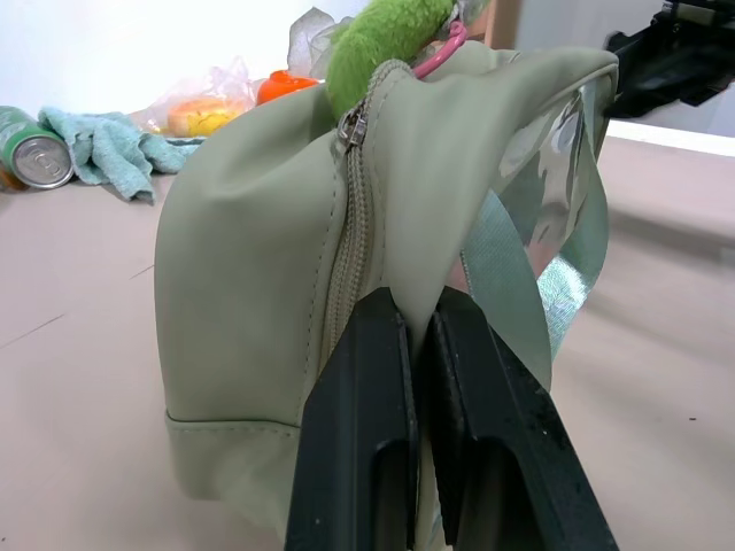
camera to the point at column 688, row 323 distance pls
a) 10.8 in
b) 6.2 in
a
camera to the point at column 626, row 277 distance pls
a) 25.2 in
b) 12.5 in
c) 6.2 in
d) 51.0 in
b
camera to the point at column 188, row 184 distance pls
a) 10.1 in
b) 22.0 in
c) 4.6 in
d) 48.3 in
c
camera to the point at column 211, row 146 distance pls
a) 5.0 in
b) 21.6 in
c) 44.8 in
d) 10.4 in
a
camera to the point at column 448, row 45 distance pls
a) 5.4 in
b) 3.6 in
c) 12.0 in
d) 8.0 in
a
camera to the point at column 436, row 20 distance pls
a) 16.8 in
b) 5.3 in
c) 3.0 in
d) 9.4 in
b
